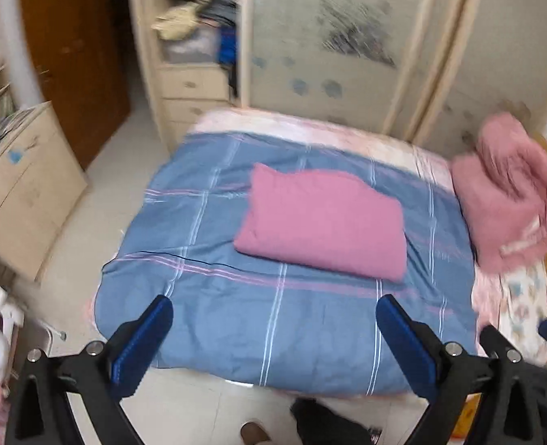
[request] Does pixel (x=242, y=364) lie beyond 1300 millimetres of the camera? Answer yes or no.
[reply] no
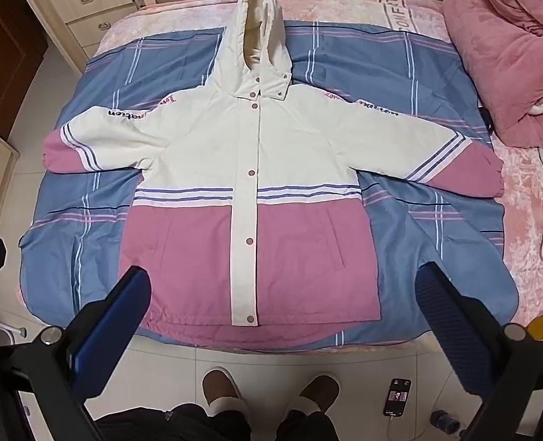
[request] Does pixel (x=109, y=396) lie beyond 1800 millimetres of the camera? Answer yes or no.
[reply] no
